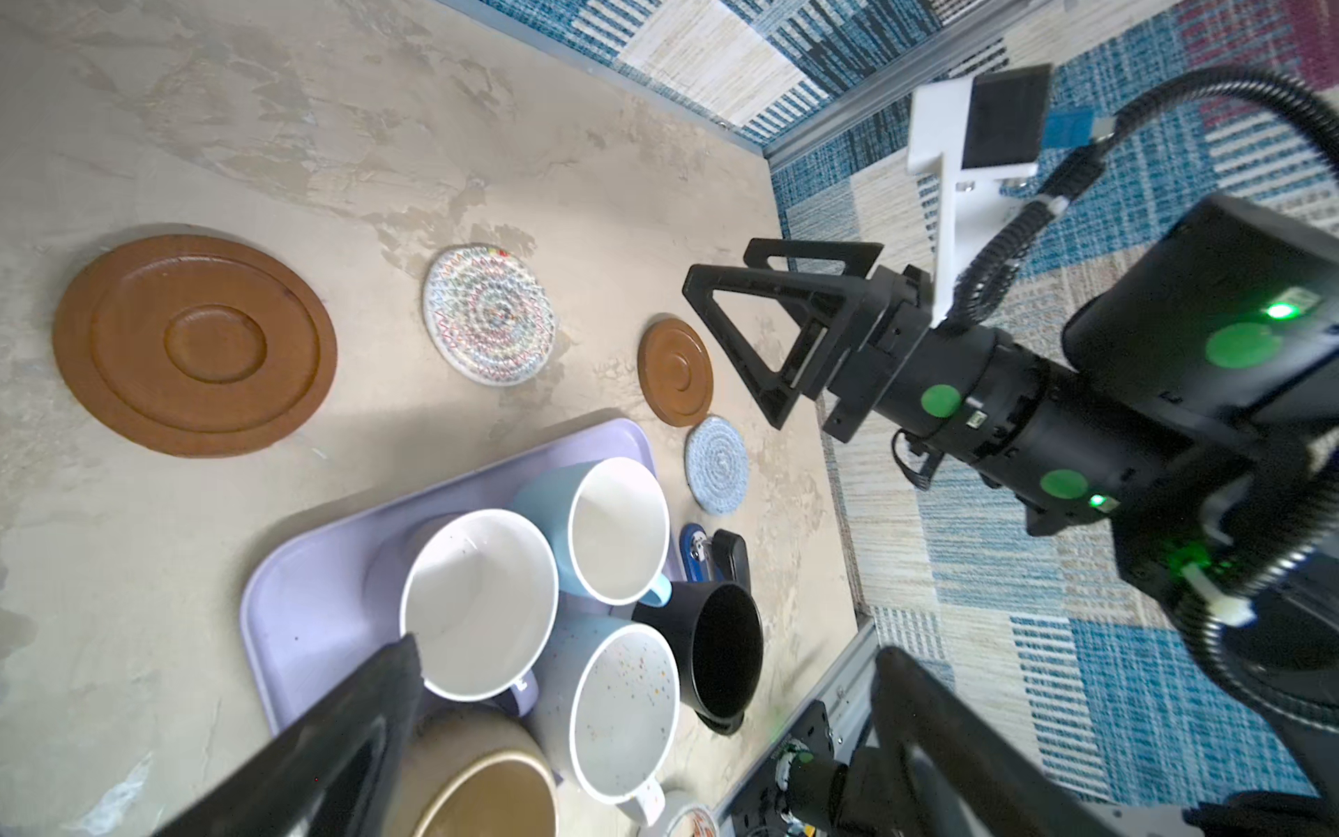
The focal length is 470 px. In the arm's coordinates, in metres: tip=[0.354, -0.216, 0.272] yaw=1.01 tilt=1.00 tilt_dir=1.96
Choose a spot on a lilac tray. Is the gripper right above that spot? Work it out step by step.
Lilac tray: at (309, 635)
Spot straight below the gripper: (341, 598)
Offset right in the picture ≈ -0.013 m
Offset up in the picture ≈ -0.017 m
Picture right, in the arm's axes = (cos(yaw), sin(yaw)) = (cos(1.01), sin(1.01)) = (0.532, 0.847)
Picture up, in the arm's axes = (-sin(yaw), cos(yaw)) = (-0.847, 0.532)
Move = offset right × picture right + offset up × picture up = -0.013 × (0.532, 0.847) + (-0.017) × (-0.847, 0.532) = (0.007, -0.020) m
Goal = tip + move = (0.354, -0.216) + (0.007, -0.020) = (0.361, -0.236) m
Distance to move = √(0.007² + (-0.020)²) = 0.021 m
Lined up (within 0.02 m)? 0.021 ≥ 0.02, so no
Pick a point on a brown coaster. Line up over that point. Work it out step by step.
Brown coaster: at (192, 338)
Spot straight below the gripper: (341, 598)
Offset right in the picture ≈ -0.088 m
Offset up in the picture ≈ 0.124 m
Picture right, in the arm's axes = (cos(yaw), sin(yaw)) = (cos(1.01), sin(1.01)) = (0.532, 0.847)
Picture up, in the arm's axes = (-sin(yaw), cos(yaw)) = (-0.847, 0.532)
Move = offset right × picture right + offset up × picture up = -0.088 × (0.532, 0.847) + 0.124 × (-0.847, 0.532) = (-0.152, -0.009) m
Goal = tip + move = (0.354, -0.216) + (-0.152, -0.009) = (0.202, -0.225) m
Distance to move = √((-0.152)² + (-0.009)²) = 0.152 m
Already lined up (within 0.02 m)? 0.152 ≥ 0.02, so no
